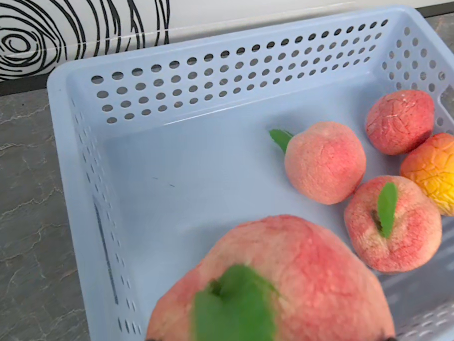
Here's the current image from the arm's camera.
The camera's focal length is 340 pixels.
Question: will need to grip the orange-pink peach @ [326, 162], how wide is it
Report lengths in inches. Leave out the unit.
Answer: 2.5

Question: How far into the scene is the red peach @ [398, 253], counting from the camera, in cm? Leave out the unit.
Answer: 25.0

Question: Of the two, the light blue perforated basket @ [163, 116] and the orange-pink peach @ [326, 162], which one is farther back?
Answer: light blue perforated basket

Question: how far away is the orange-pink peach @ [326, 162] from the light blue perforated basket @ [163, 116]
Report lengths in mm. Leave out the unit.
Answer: 158

